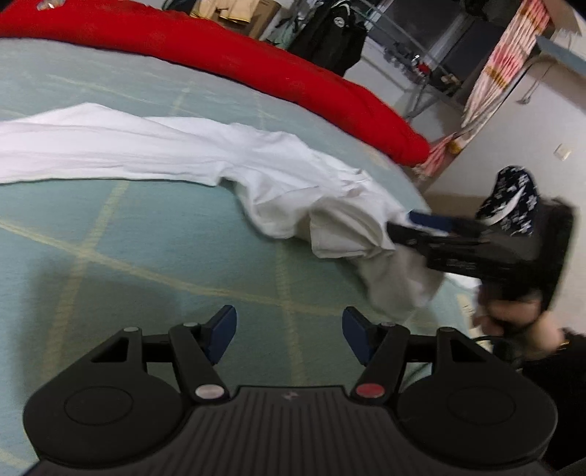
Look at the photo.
- the depth at the metal rack at pixel (417, 99)?
- 80.5 inches
- What's the camera depth reading for the white garment at pixel (190, 150)?
- 10.4 inches
- Could you check if the red quilt at pixel (227, 62) is closer to the camera than 9 inches? (Y/N)
- N
- Tell me the distance between the camera and the pale green checked bedsheet at pixel (109, 234).
- 6.5 inches
- Distance between pixel (235, 133) and the metal rack at pixel (417, 99) please
- 95.8 inches
